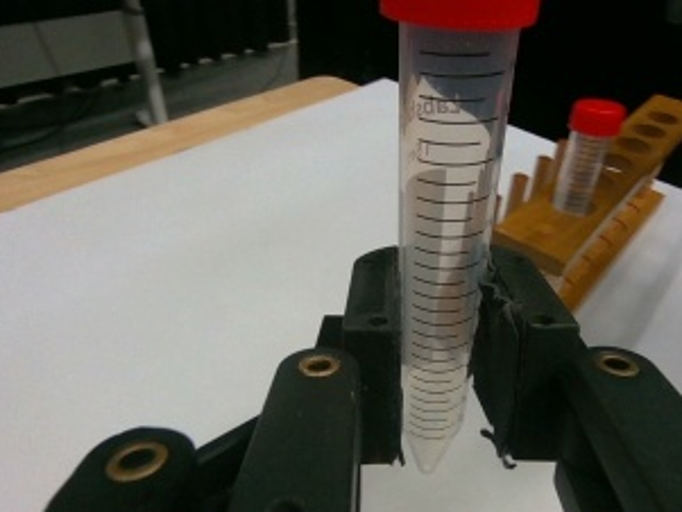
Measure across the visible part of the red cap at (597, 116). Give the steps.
Physical span ≈ 2.1 cm
Edge pixels: (572, 116), (624, 116)
Apparent span = 624 - 572 = 52 px
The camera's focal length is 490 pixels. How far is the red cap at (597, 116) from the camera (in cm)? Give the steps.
Distance = focal length · physical span / apparent span = 490 · 2.1 / 52 = 19.8 cm
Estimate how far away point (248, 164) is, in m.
0.410
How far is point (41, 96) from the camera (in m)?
1.803
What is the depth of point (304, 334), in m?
0.273
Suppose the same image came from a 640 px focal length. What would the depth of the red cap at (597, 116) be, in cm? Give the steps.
Distance = focal length · physical span / apparent span = 640 · 2.1 / 52 = 25.8 cm
